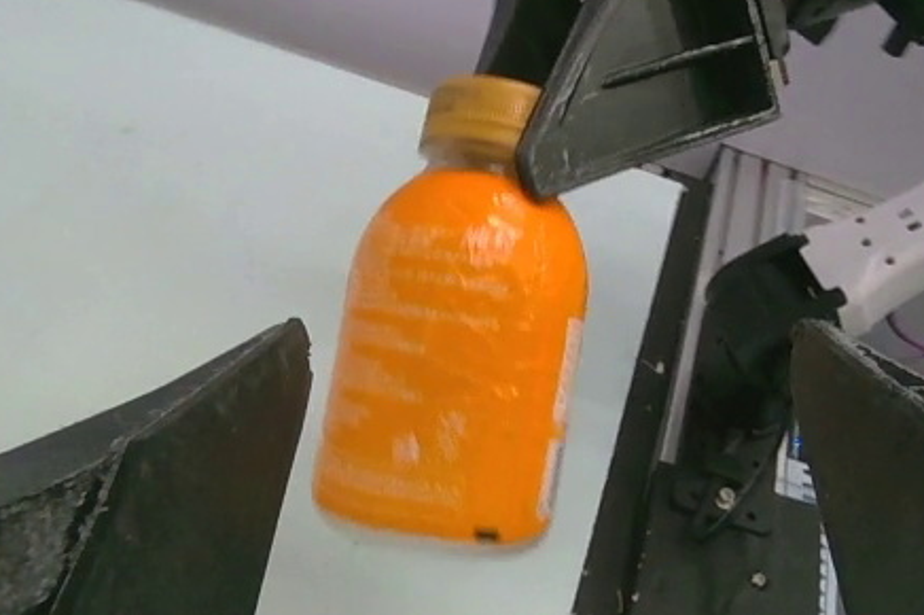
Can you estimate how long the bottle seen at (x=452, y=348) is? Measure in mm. Estimated 112 millimeters.
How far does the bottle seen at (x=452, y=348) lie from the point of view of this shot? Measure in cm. The depth is 19 centimeters.
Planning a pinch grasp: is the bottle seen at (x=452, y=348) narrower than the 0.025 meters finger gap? No.
